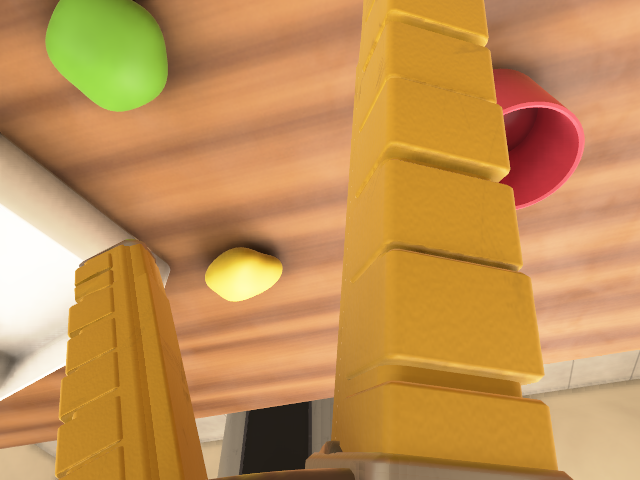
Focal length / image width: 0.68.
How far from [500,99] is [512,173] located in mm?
58

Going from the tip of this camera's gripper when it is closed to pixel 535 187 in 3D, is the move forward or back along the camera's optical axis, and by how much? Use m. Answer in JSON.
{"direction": "forward", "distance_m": 0.091}

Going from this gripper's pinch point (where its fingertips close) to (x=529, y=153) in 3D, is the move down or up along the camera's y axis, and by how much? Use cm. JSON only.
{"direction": "up", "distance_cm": 3.8}

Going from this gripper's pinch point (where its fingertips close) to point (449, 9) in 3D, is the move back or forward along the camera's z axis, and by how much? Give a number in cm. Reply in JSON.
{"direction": "back", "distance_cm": 7.2}

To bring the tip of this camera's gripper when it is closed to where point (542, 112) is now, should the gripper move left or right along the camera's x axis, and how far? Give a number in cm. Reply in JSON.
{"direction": "right", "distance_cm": 11.9}

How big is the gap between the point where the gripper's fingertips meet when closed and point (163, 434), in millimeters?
79

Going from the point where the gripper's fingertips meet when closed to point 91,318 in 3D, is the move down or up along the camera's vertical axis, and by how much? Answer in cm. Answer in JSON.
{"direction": "down", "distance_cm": 3.1}

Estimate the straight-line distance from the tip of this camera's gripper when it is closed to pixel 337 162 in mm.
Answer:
133

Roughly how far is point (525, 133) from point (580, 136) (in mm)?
49

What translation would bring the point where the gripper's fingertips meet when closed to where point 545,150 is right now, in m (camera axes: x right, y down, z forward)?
(0.120, -0.038, 0.094)

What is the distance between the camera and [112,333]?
111 mm

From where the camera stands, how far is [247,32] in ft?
0.72

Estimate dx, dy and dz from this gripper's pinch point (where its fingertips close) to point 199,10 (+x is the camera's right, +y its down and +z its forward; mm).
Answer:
(-59, -101, 71)

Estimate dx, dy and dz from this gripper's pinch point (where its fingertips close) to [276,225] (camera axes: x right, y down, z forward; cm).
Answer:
(-3.0, 0.0, 15.9)

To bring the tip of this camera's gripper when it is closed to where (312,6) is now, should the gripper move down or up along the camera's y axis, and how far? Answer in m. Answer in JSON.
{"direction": "up", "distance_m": 0.102}

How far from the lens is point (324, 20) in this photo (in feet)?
0.71

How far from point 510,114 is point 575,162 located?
0.157 ft

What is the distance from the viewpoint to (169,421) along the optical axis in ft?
0.29

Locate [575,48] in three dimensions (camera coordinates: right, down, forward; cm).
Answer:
(13.1, -9.8, 22.7)

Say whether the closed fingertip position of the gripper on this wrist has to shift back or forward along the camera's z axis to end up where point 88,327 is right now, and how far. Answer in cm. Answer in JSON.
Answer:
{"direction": "back", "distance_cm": 2.5}
